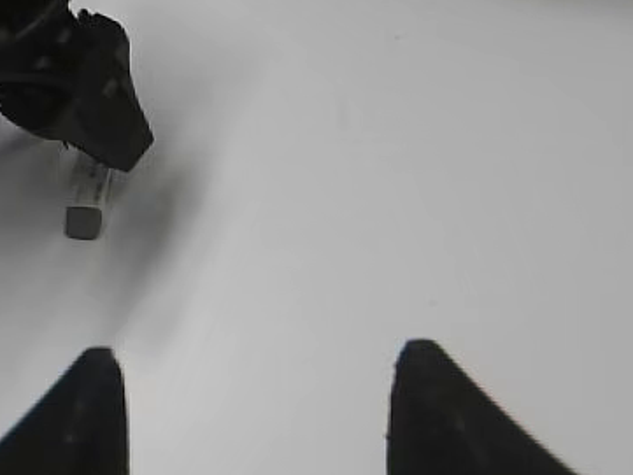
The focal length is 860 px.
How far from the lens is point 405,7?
45.2cm

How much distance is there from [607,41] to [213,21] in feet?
0.655

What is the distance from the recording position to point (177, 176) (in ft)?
1.271

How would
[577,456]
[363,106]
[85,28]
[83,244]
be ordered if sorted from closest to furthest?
[85,28], [577,456], [83,244], [363,106]

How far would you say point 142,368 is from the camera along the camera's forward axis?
0.336 metres

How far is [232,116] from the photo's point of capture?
40.8cm

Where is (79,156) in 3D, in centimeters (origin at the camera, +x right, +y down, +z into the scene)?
(-10.8, -3.7, 38.8)

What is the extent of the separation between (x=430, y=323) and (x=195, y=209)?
4.46 inches

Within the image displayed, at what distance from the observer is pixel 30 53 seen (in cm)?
28.1

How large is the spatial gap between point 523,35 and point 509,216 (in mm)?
113

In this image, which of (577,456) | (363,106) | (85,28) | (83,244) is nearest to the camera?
(85,28)

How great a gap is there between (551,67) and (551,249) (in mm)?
107

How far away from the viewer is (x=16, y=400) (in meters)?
0.327

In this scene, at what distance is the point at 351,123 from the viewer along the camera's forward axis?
1.338 feet

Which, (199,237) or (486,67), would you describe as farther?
(486,67)

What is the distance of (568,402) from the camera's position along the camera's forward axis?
337mm

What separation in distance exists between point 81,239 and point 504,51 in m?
0.228

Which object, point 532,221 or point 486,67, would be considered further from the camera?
point 486,67

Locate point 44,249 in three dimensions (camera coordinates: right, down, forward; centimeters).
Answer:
(-11.6, 0.5, 36.4)

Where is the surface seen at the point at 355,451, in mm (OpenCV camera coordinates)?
(14, 80, 323)

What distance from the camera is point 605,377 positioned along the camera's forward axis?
34.3 cm

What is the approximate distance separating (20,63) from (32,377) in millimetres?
124

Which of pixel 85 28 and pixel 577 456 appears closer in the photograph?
pixel 85 28
